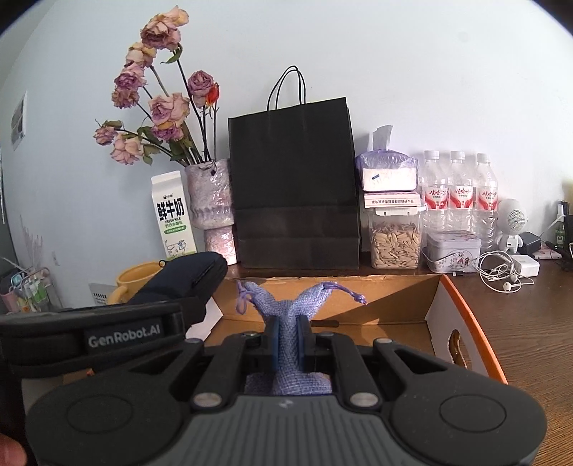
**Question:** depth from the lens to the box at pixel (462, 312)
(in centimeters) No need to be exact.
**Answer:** 21 centimeters

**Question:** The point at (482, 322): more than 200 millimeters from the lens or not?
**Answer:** Yes

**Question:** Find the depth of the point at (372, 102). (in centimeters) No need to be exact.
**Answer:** 48 centimeters

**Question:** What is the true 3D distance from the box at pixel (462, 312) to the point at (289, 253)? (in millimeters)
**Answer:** 372 millimeters

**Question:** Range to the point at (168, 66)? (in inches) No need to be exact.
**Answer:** 22 inches

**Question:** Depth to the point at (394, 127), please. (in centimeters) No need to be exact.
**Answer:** 48 centimeters

